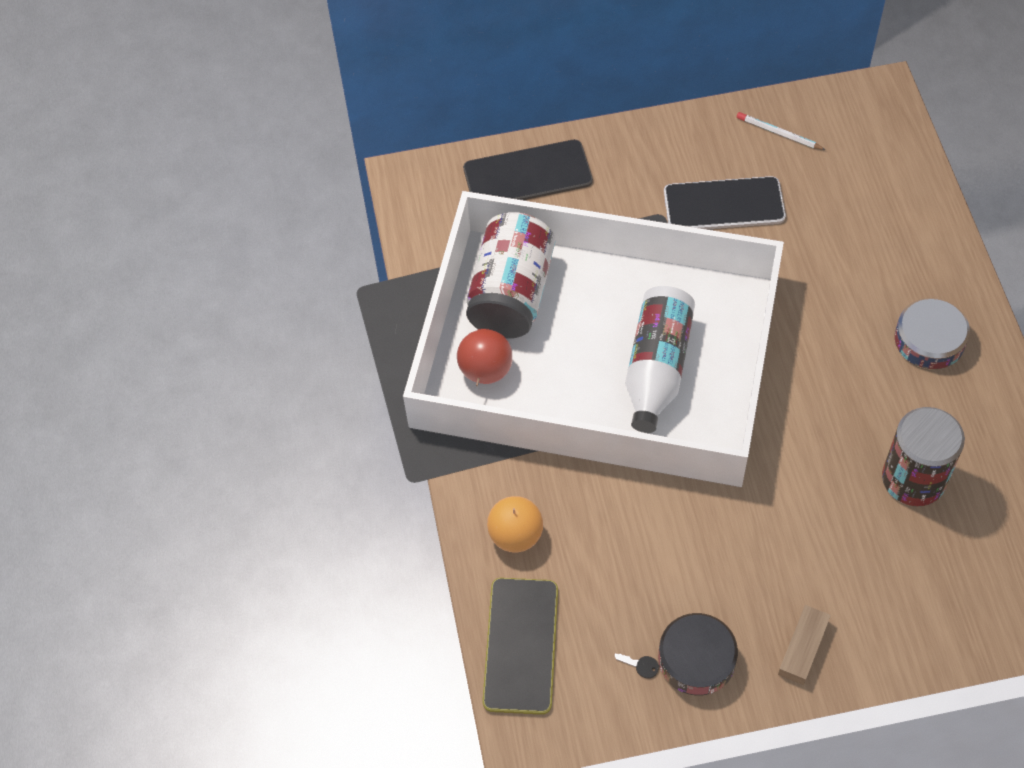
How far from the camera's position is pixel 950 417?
1.810m

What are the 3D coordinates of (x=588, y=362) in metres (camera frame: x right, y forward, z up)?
(0.093, 1.985, 0.026)

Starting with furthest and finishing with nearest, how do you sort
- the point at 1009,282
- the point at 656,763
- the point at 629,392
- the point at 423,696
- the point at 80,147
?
the point at 80,147 → the point at 1009,282 → the point at 423,696 → the point at 629,392 → the point at 656,763

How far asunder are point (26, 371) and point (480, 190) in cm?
110.5

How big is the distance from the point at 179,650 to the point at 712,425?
3.469ft

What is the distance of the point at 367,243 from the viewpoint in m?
2.950

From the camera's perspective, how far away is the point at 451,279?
2.019 meters

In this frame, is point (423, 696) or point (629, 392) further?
point (423, 696)

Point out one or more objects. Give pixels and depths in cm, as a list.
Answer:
- phone [520,646]: 180.0 cm
- jar [510,274]: 194.9 cm

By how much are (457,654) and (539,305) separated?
77.8cm

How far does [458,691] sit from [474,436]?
28.26 inches

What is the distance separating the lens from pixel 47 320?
2.890 m

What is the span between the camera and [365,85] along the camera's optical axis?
2.216 metres

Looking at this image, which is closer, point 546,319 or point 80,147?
point 546,319

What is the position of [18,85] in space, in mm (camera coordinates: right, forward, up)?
(-957, 3165, 579)

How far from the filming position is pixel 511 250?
6.449 ft

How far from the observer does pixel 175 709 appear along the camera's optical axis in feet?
8.271

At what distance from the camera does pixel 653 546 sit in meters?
1.864
